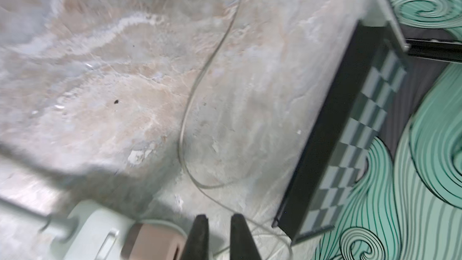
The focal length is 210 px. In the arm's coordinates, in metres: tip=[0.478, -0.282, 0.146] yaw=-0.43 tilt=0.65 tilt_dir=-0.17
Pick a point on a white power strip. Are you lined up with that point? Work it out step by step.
White power strip: at (87, 255)
Spot straight below the gripper: (140, 132)
Error right in the picture ≈ -0.053 m
Error up in the picture ≈ -0.054 m
Picture right, in the arm's axes = (cos(yaw), sin(yaw)) = (cos(-0.43), sin(-0.43)) = (0.909, -0.417)
Picture up, in the arm's axes = (-sin(yaw), cos(yaw)) = (0.417, 0.909)
Move = error right × picture right + error up × picture up = -0.053 × (0.909, -0.417) + (-0.054) × (0.417, 0.909) = (-0.071, -0.027) m
New position = tip + move = (0.478, -0.282) + (-0.071, -0.027) = (0.407, -0.309) m
Length of the move = √((-0.071)² + (-0.027)²) = 0.076 m
Lined up (within 0.02 m)? 0.076 ≥ 0.02, so no
